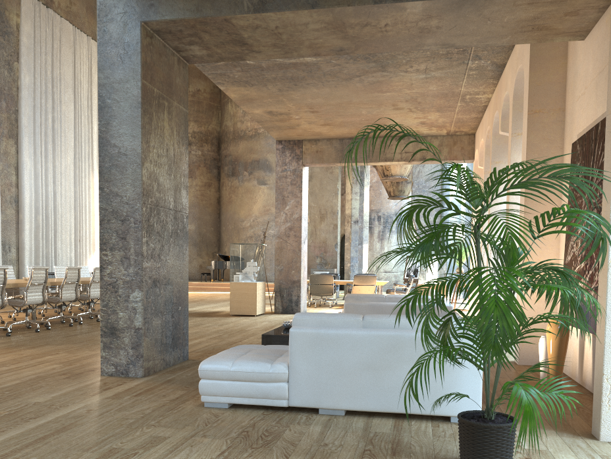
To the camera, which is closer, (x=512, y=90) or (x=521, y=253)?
(x=521, y=253)

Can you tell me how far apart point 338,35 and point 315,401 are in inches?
139

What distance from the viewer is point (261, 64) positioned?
8.37 m

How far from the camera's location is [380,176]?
72.3 ft

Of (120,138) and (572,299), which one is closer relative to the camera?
(572,299)

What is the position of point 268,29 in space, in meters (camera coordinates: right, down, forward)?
(-0.34, -1.84, 5.67)

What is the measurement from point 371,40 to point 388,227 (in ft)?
66.8

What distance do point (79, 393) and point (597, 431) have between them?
386 centimetres

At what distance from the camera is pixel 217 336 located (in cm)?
865

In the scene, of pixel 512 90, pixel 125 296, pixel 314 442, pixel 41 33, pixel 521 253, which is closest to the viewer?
pixel 521 253

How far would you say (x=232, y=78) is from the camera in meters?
8.97

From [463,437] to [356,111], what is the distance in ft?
27.6

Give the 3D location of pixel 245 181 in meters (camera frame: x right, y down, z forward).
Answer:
(-2.78, -2.21, 27.41)

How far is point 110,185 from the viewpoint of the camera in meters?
5.49

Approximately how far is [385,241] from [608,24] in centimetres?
2095

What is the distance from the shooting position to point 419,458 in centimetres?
312

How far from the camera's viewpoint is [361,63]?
8310mm

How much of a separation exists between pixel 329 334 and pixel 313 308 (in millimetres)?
10852

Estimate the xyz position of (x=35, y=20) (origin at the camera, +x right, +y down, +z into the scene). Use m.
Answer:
(-7.78, -5.97, 17.52)

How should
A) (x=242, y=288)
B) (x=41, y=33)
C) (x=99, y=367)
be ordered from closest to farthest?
(x=99, y=367) < (x=242, y=288) < (x=41, y=33)

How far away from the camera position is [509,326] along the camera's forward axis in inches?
107

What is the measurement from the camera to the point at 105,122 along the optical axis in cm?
554

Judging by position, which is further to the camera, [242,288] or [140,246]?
[242,288]
